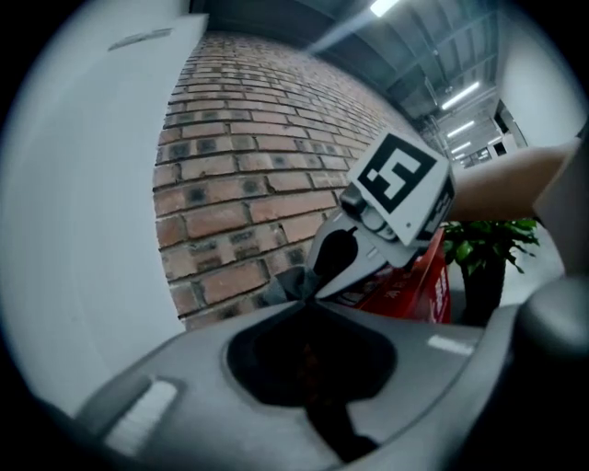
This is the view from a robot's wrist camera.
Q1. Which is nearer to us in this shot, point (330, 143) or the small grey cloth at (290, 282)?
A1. the small grey cloth at (290, 282)

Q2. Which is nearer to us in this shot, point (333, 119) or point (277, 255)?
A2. point (277, 255)

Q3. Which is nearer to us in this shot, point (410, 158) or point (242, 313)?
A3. point (410, 158)

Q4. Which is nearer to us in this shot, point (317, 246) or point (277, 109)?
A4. point (317, 246)

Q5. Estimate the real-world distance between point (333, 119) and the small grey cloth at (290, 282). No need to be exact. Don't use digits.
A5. sixty-nine centimetres

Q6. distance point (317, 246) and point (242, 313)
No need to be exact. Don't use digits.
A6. eighteen centimetres

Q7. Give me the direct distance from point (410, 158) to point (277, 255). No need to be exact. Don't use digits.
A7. twenty-five centimetres

